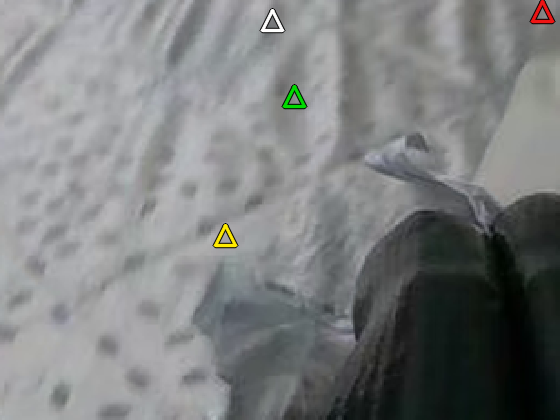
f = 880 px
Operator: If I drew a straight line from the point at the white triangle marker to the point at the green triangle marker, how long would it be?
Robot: 8.3 centimetres
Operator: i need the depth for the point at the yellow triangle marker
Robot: 31.3 centimetres
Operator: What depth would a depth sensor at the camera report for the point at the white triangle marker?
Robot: 46.0 centimetres
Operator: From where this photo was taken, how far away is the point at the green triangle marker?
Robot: 39.3 centimetres
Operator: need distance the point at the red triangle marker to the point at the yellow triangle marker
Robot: 23.9 centimetres
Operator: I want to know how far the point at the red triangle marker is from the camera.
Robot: 45.3 centimetres
